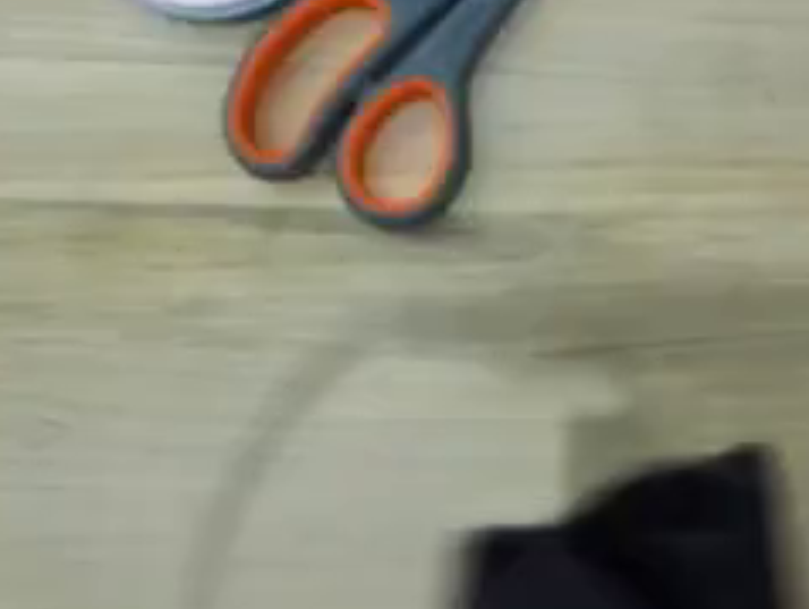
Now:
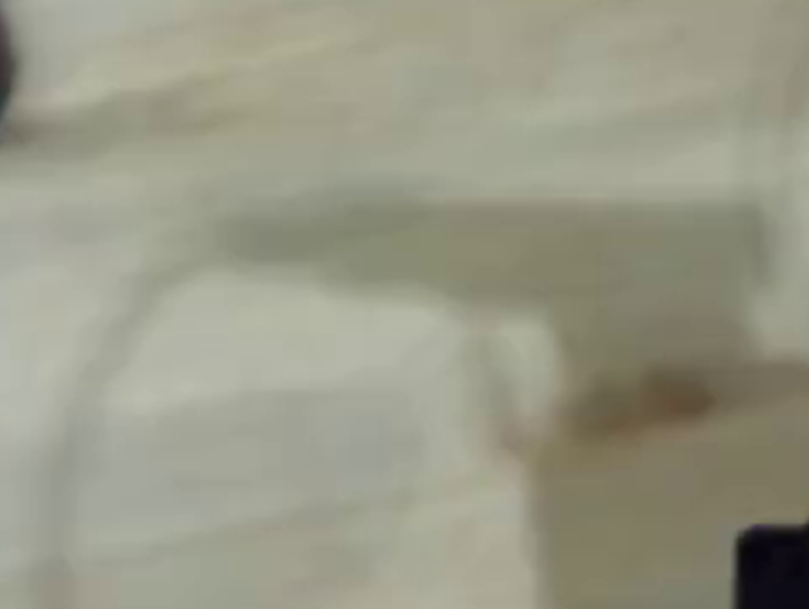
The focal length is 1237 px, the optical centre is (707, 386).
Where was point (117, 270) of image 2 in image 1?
[512, 371]
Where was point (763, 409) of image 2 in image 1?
out of view
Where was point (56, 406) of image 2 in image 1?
[427, 485]
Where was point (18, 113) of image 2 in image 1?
[463, 213]
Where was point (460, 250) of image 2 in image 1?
out of view
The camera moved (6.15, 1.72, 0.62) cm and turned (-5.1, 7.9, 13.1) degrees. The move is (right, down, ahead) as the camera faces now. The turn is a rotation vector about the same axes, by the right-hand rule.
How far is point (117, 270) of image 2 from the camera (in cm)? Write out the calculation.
Match in image 1: (512, 371)
Lens distortion: small
Corrected for the turn = (512, 371) rotated by (5.1, -7.9, -13.1) degrees = (321, 325)
Shift in x = 321 - 117 = 204 px
Pixels from centre = 321 - 707 = -386 px
Depth = (focal length * move right - pixels from centre * move ahead) / shift = (1237 * 6.15 - (-386) * 0.62) / 204 = (7607.55 - (-239.32)) / 204 = 7846.87 / 204 = 38.5 cm
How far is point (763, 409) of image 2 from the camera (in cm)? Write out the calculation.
Match in image 1: out of view, so can't triangulate
Depth ~ 41.9 cm
